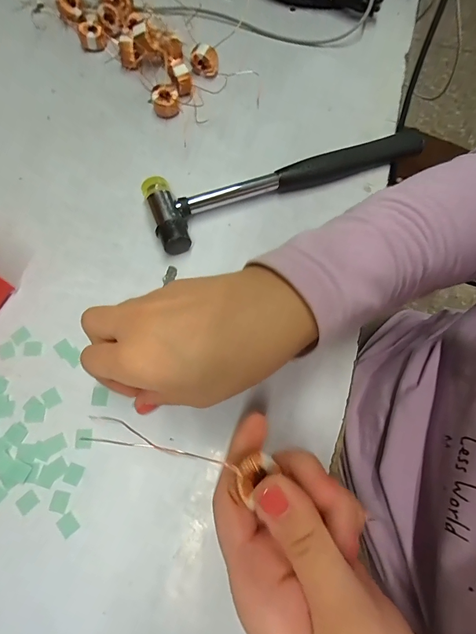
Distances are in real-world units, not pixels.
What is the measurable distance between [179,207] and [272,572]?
23.0 cm

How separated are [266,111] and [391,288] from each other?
231 mm

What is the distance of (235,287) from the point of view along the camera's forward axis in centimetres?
17.2

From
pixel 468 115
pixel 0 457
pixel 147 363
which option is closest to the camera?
pixel 147 363

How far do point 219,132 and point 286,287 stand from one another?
0.216 meters

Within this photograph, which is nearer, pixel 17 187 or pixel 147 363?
pixel 147 363

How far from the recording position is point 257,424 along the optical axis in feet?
0.571

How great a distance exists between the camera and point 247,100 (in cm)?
31.4

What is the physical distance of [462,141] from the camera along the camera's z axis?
122.7 cm

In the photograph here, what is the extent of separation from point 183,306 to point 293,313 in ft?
0.182

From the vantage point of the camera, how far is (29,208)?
278 millimetres

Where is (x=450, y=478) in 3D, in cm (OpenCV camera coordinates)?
(13.3, 10.1, 21.4)

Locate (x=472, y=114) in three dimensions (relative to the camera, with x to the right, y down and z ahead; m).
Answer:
(0.868, -0.749, 1.262)

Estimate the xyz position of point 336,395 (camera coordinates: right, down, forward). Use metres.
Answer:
(0.068, 0.055, 0.236)

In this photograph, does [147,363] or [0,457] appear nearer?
[147,363]

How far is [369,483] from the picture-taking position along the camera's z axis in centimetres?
29.1

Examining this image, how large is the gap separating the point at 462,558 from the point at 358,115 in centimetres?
34.4

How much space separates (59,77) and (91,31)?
5.4 cm

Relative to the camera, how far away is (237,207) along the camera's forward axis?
0.275m

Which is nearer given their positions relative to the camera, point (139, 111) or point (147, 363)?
point (147, 363)

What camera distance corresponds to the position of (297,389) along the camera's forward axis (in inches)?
9.30

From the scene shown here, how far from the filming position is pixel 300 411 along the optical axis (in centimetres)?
23.3

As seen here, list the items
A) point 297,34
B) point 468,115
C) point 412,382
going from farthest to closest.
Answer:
point 468,115
point 297,34
point 412,382
